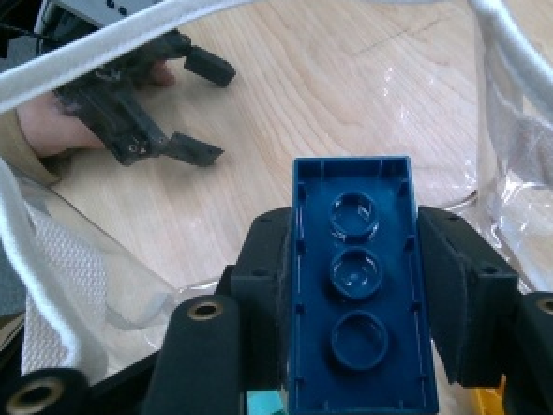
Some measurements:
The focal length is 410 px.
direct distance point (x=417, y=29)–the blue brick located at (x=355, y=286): 13.4 in.
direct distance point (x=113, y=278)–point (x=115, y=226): 1.7 in.
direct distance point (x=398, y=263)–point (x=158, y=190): 10.8 in.
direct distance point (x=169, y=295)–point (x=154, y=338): 1.2 in.
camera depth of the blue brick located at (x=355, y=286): 3.6 in.
